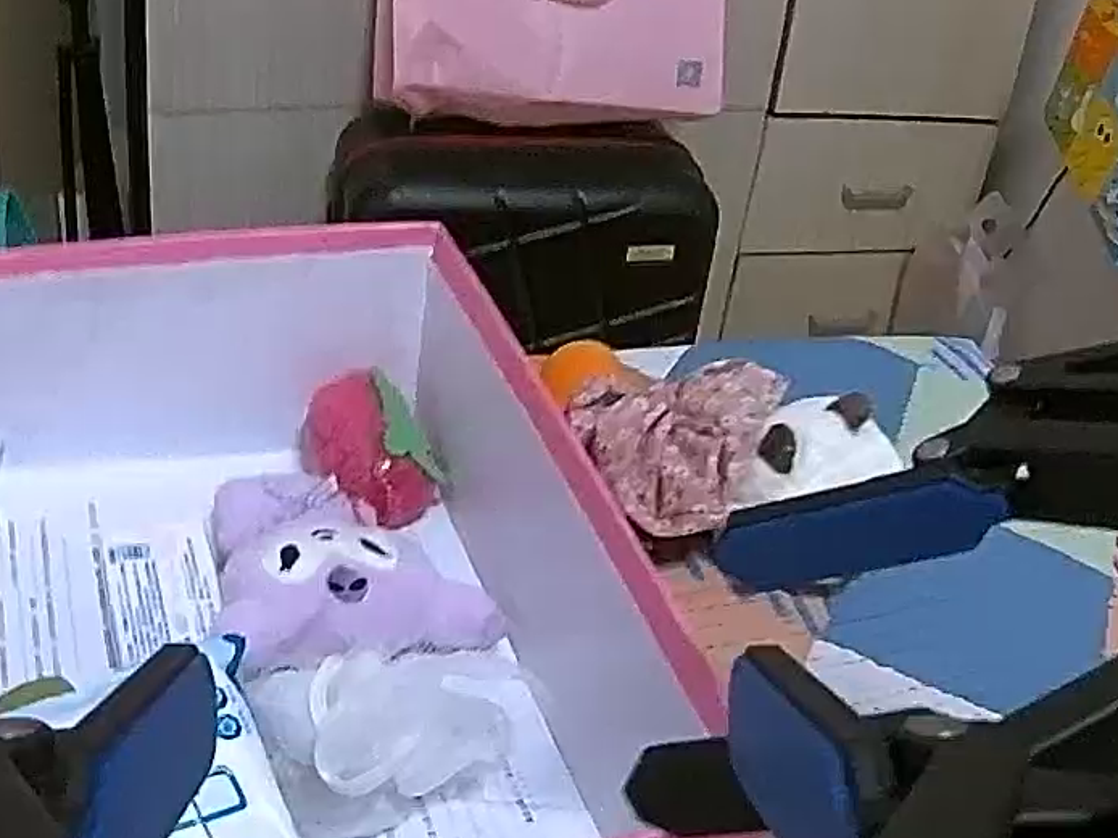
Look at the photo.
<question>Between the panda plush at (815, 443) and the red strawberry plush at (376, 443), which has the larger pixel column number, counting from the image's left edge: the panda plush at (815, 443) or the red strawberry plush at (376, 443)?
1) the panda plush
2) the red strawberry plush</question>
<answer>1</answer>
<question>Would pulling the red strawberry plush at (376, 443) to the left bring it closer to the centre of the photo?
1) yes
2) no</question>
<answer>2</answer>
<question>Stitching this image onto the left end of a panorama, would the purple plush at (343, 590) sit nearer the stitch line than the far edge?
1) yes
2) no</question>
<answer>2</answer>
